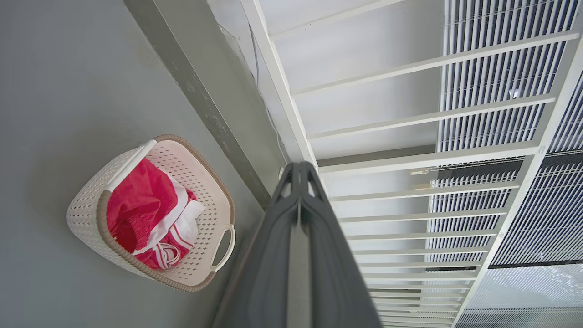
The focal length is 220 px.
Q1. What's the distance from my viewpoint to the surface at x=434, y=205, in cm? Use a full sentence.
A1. The camera is separated from the surface at x=434, y=205 by 108.1 cm.

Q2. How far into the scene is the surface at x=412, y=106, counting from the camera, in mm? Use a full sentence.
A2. Relative to the camera, the surface at x=412, y=106 sits at a depth of 980 mm.

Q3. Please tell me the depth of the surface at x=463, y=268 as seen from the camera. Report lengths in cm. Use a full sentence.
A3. Along the camera's viewing axis, the surface at x=463, y=268 is 124.7 cm out.

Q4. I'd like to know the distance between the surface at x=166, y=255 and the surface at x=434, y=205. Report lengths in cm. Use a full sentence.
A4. The vector from the surface at x=166, y=255 to the surface at x=434, y=205 has a length of 115.4 cm.

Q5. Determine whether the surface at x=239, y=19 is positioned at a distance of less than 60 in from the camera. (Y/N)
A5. Y

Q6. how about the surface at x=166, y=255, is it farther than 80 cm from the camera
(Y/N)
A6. N

